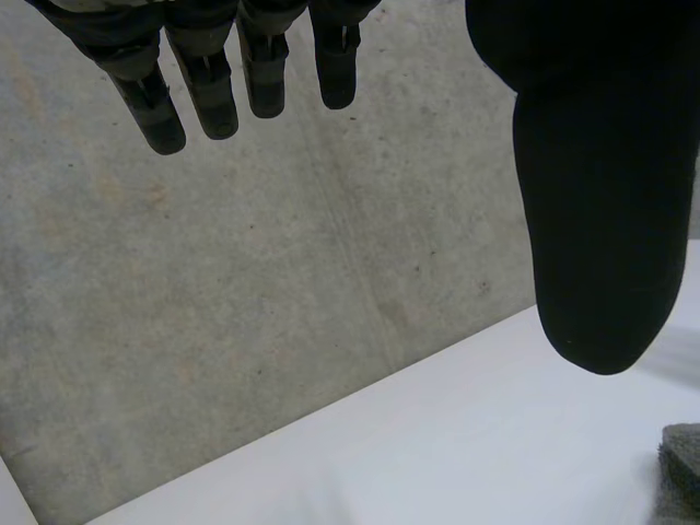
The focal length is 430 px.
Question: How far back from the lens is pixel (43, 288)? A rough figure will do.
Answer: 0.59 meters

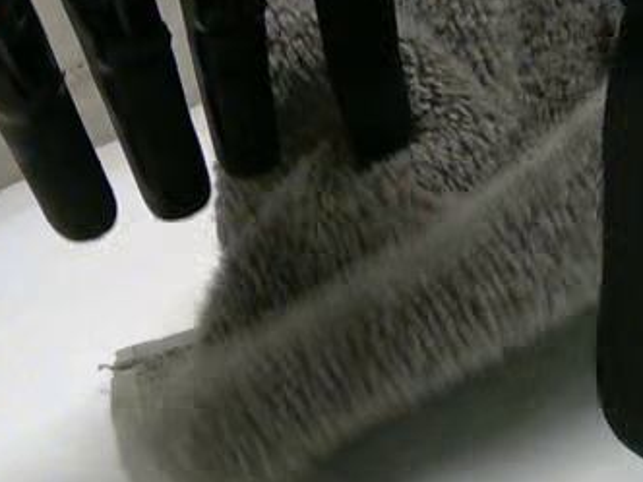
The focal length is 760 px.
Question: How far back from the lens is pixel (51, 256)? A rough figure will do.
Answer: 0.44 meters

